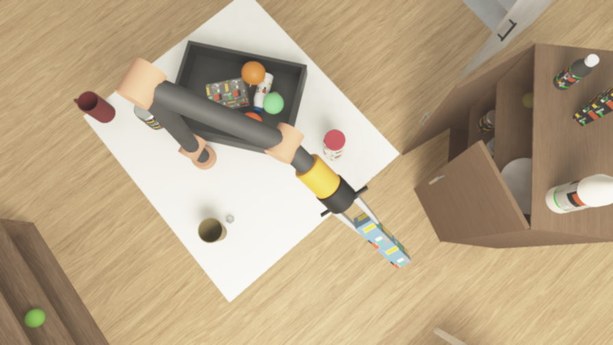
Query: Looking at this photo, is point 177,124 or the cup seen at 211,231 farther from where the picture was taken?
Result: cup seen at 211,231
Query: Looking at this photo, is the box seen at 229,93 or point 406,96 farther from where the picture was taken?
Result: point 406,96
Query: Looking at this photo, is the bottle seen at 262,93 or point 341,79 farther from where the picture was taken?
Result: point 341,79
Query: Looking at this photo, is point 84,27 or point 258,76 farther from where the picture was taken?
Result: point 84,27
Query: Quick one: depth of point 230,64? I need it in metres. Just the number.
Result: 1.44
